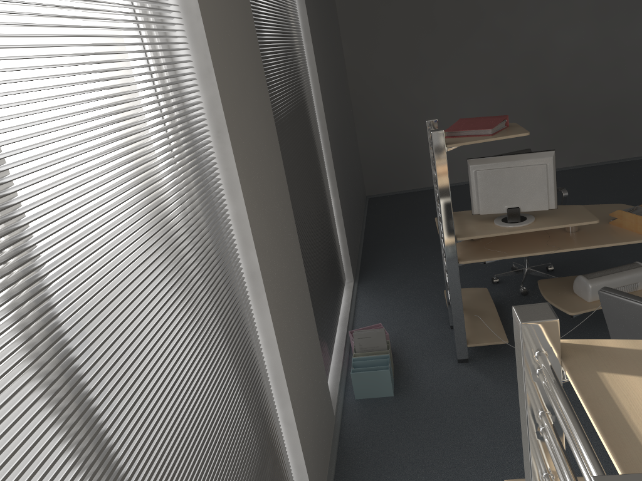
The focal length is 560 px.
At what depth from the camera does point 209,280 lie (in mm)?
1812

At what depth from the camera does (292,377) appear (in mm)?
2468

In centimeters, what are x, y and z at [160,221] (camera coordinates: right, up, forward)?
(-44, 5, 151)

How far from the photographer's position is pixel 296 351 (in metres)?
2.60

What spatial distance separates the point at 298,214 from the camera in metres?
3.43

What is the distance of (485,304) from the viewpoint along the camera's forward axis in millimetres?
4144

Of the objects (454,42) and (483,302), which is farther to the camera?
(454,42)

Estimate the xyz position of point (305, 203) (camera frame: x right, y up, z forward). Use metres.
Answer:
(-0.10, 0.25, 3.69)

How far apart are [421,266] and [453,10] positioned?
12.3ft

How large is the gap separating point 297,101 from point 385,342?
177 centimetres

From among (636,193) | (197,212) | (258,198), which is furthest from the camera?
(636,193)

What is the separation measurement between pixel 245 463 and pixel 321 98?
340cm

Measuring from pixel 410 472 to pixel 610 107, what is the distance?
6316 millimetres

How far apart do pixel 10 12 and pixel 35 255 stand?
450 mm

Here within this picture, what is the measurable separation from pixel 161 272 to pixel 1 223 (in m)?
0.57

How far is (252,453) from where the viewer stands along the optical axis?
201cm

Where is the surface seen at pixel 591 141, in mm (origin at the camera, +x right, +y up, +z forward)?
(3652, 1341, 7505)

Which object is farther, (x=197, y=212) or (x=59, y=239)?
(x=197, y=212)

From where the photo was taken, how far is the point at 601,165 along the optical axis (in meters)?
7.55

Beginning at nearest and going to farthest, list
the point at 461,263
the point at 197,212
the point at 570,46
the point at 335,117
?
the point at 197,212 < the point at 461,263 < the point at 335,117 < the point at 570,46

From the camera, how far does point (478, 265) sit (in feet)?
17.0

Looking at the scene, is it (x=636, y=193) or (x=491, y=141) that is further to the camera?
(x=491, y=141)

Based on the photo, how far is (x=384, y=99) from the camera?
7629mm
